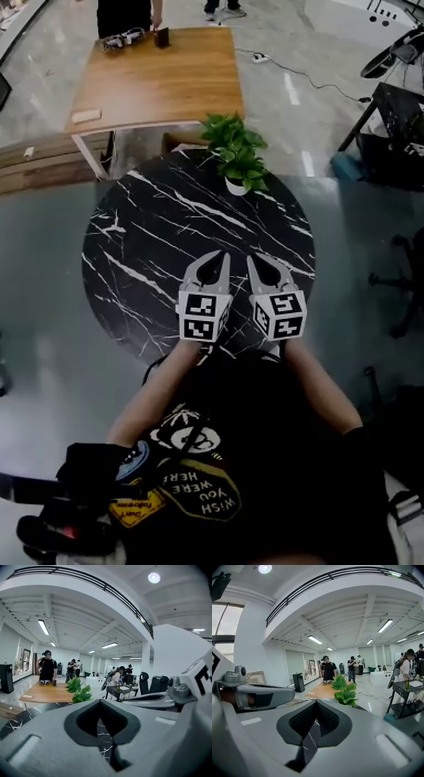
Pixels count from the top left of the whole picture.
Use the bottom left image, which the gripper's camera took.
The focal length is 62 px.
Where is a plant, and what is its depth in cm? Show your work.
Pixel: (78, 690)
Endpoints: (68, 691), (90, 686)
Span in the image = sqrt((90 - 68)^2 + (691 - 686)^2) = 23 px
Physical span: about 18.0 cm
Depth = focal length * physical span / span in the image = 62 * 18.0 / 23 = 48.5 cm
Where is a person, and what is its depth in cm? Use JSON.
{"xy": [46, 669], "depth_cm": 149.2}
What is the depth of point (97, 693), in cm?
306.2
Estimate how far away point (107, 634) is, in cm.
254.9
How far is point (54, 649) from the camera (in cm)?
435.1
